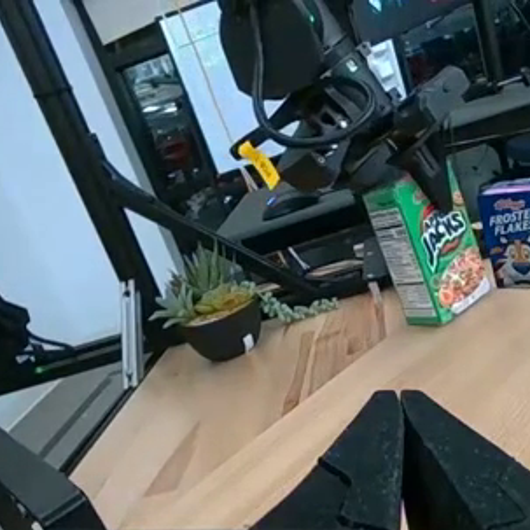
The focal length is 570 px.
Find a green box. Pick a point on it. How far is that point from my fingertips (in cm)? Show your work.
Where the fingertips would meet: at (405, 412), depth ≈ 10.9 cm
Green box: at (427, 238), depth ≈ 46.7 cm
Ahead = object depth - fingertip depth = 46.7 - 10.9 = 35.8 cm
Right of the fingertips ≈ 5.3 cm
Down from the fingertips ≈ -8.1 cm
Distance = √(ahead² + right² + down²) = √(35.8² + 5.3² + (-8.1)²) = 37.1 cm
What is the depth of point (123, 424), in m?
0.61
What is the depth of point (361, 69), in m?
0.43
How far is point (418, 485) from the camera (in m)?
0.09
